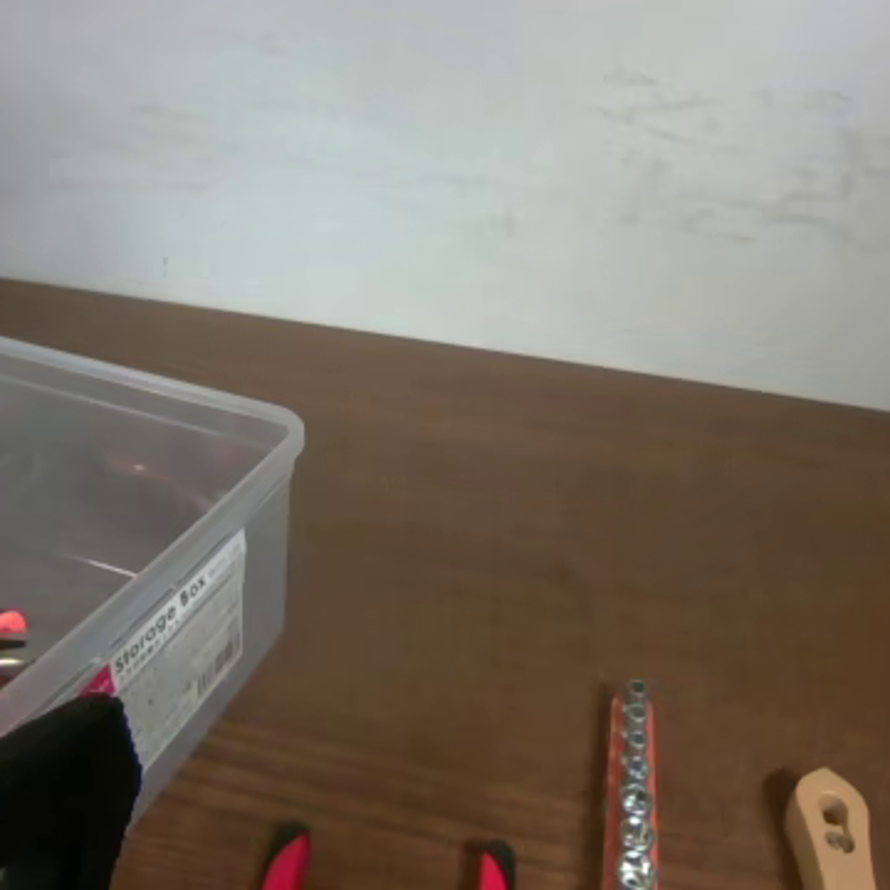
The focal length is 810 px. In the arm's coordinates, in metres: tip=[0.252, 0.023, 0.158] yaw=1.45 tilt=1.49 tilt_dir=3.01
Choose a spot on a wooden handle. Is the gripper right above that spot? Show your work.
Wooden handle: at (829, 814)
Where the gripper would land: below the picture
Offset right in the picture ≈ 0.130 m
Offset up in the picture ≈ 0.118 m
Picture right, in the arm's axes = (cos(yaw), sin(yaw)) = (cos(1.45), sin(1.45)) = (0.121, 0.993)
Picture up, in the arm's axes = (-sin(yaw), cos(yaw)) = (-0.993, 0.121)
Move = offset right * picture right + offset up * picture up = 0.130 * (0.121, 0.993) + 0.118 * (-0.993, 0.121) = (-0.101, 0.143) m
New position = tip + move = (0.252, 0.023) + (-0.101, 0.143) = (0.151, 0.166) m
Length of the move = sqrt((-0.101)^2 + 0.143^2) = 0.175 m
Lined up (within 0.02 m)? 0.175 >= 0.02, so no
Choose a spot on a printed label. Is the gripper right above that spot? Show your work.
Printed label: at (174, 658)
Where the gripper would land: below the picture
Offset right in the picture ≈ -0.094 m
Offset up in the picture ≈ 0.116 m
Picture right, in the arm's axes = (cos(yaw), sin(yaw)) = (cos(1.45), sin(1.45)) = (0.121, 0.993)
Picture up, in the arm's axes = (-sin(yaw), cos(yaw)) = (-0.993, 0.121)
Move = offset right * picture right + offset up * picture up = -0.094 * (0.121, 0.993) + 0.116 * (-0.993, 0.121) = (-0.127, -0.079) m
New position = tip + move = (0.252, 0.023) + (-0.127, -0.079) = (0.125, -0.056) m
Length of the move = sqrt((-0.127)^2 + (-0.079)^2) = 0.150 m
Lined up (within 0.02 m)? 0.150 >= 0.02, so no
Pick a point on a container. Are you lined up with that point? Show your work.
Container: at (97, 473)
Where the gripper would land: below the picture
Offset right in the picture ≈ -0.168 m
Offset up in the picture ≈ 0.225 m
Picture right, in the arm's axes = (cos(yaw), sin(yaw)) = (cos(1.45), sin(1.45)) = (0.121, 0.993)
Picture up, in the arm's axes = (-sin(yaw), cos(yaw)) = (-0.993, 0.121)
Move = offset right * picture right + offset up * picture up = -0.168 * (0.121, 0.993) + 0.225 * (-0.993, 0.121) = (-0.244, -0.140) m
New position = tip + move = (0.252, 0.023) + (-0.244, -0.140) = (0.008, -0.117) m
Length of the move = sqrt((-0.244)^2 + (-0.140)^2) = 0.281 m
Lined up (within 0.02 m)? 0.281 >= 0.02, so no
